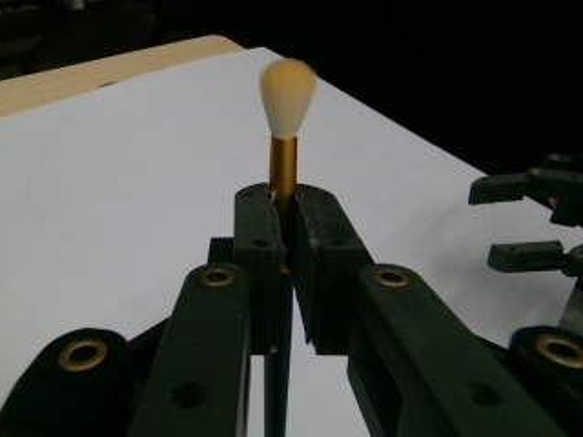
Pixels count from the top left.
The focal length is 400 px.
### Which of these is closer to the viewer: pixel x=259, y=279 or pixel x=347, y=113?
pixel x=259, y=279

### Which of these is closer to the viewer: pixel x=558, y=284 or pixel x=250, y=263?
pixel x=250, y=263

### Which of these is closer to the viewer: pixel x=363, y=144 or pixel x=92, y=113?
pixel x=92, y=113

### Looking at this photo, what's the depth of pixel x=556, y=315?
37.0 centimetres

